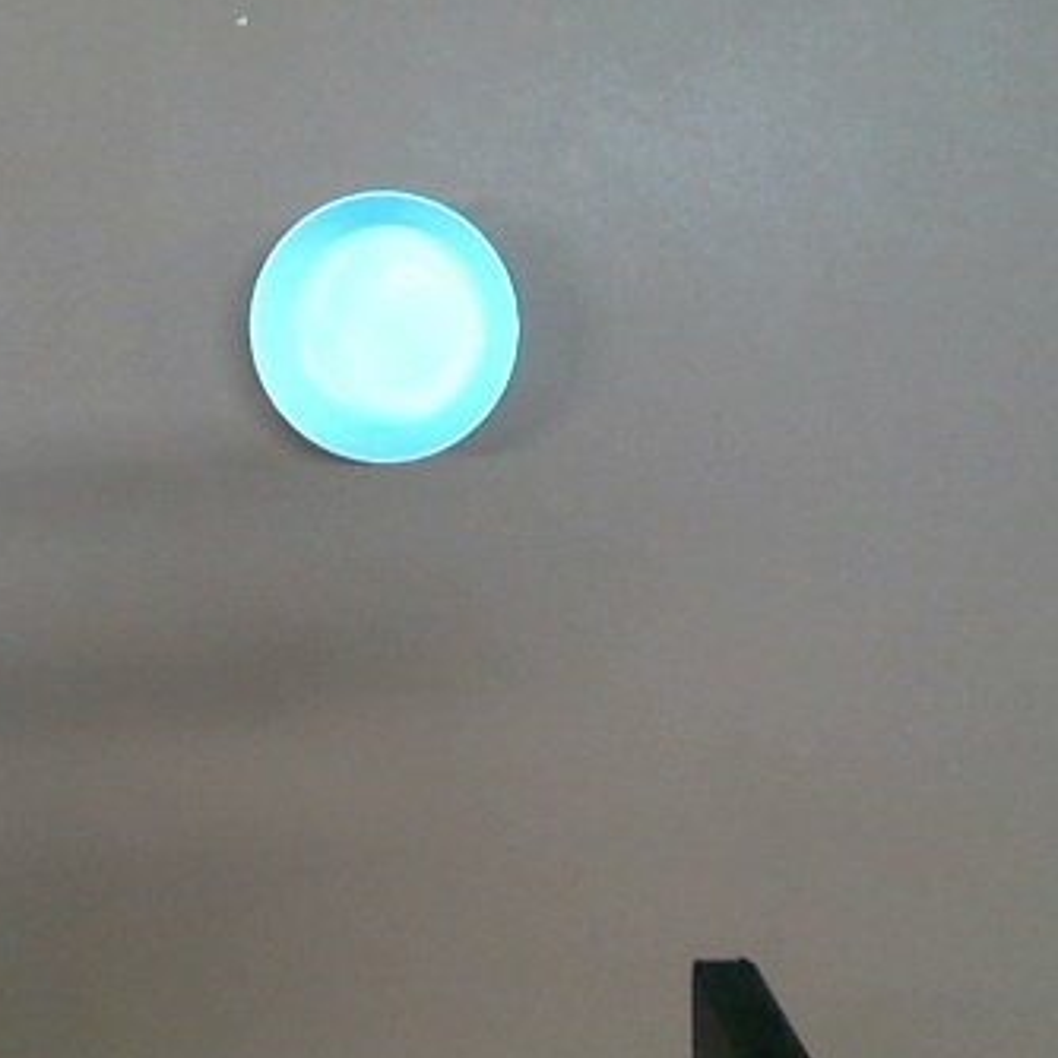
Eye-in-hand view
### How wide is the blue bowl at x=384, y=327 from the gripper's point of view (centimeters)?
12.5 cm

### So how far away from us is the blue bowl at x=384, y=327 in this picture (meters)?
0.586 m

